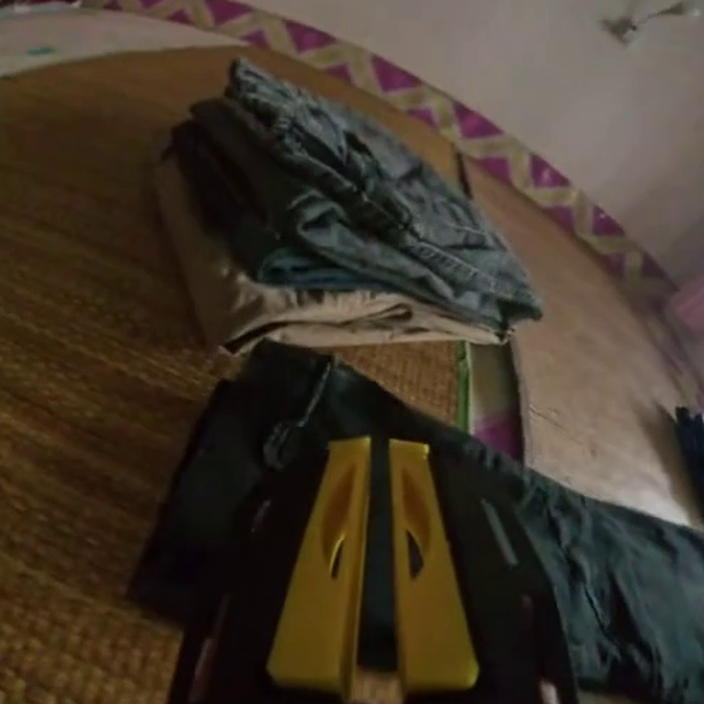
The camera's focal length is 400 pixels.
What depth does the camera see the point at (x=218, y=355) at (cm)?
approx. 33.6 centimetres
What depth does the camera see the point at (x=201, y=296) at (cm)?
approx. 33.5 centimetres
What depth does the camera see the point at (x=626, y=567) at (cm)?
approx. 40.0 centimetres
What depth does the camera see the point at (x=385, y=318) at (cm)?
approx. 44.8 centimetres
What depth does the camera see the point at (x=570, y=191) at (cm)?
approx. 192.9 centimetres
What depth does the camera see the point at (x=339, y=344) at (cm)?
approx. 40.2 centimetres
